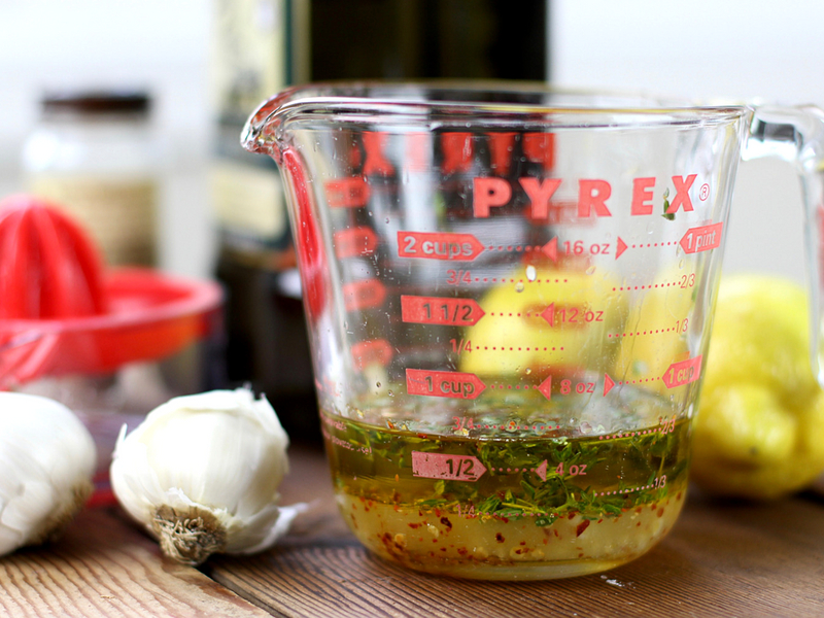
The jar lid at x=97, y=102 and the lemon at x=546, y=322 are 327mm apart.
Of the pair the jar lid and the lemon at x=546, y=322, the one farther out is the jar lid.
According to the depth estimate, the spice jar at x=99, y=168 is 661mm from the camera.
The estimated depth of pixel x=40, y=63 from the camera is 838mm.
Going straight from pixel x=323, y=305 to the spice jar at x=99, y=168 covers 273mm.
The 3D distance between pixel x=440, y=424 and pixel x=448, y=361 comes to 19mm.
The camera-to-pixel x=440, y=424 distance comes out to 408mm.
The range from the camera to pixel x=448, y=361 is 408mm.
